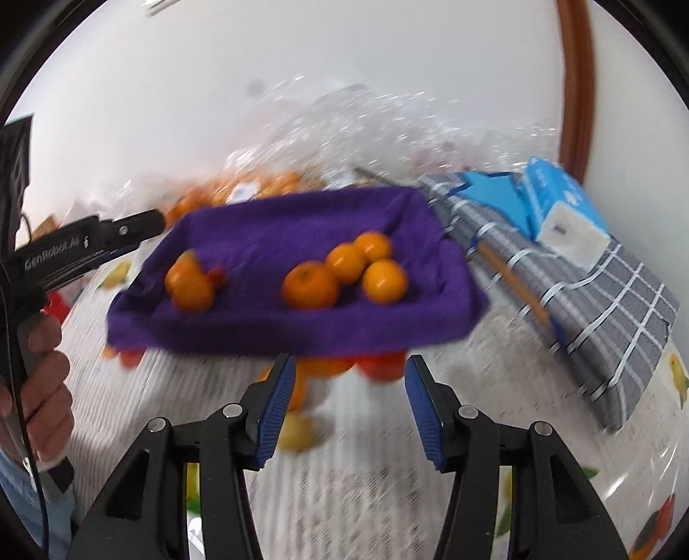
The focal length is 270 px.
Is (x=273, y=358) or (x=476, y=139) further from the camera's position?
(x=476, y=139)

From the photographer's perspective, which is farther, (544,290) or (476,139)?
(476,139)

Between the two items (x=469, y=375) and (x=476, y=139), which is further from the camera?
(x=476, y=139)

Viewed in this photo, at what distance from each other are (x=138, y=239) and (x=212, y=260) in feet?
0.519

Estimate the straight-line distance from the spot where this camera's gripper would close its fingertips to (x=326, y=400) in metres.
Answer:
0.051

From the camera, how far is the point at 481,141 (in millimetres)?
376

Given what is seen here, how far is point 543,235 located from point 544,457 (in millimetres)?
242

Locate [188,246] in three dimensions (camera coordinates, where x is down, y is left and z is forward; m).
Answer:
(-0.064, 0.219, 0.308)

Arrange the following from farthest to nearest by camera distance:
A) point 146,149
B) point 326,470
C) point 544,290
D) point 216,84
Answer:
point 146,149 > point 216,84 > point 544,290 > point 326,470

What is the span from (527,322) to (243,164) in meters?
0.466

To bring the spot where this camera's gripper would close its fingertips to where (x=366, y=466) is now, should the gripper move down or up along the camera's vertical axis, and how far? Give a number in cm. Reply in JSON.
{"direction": "down", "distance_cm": 6.4}

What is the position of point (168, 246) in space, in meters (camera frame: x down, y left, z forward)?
(-0.060, 0.233, 0.280)

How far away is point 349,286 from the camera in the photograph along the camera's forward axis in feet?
0.739

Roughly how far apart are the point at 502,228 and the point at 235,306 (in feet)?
0.847

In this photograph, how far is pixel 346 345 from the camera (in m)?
0.178

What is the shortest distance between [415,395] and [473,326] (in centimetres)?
11.6

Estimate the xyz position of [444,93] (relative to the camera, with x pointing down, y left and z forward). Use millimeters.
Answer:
(-354, -168, 348)

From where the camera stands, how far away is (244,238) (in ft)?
1.017

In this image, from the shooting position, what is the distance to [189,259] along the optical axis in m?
0.246

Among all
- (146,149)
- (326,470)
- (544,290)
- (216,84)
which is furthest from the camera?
(146,149)

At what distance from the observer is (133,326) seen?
0.183m

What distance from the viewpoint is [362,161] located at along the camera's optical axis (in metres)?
0.357

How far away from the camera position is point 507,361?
167 millimetres

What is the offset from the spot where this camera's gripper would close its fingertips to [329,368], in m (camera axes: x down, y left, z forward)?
(0.017, 0.016, 0.052)

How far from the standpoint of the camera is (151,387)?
0.171 meters

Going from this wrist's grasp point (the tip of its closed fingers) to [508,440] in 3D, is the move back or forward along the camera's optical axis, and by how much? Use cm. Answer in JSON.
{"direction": "back", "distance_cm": 6.6}

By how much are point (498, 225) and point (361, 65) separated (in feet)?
1.172
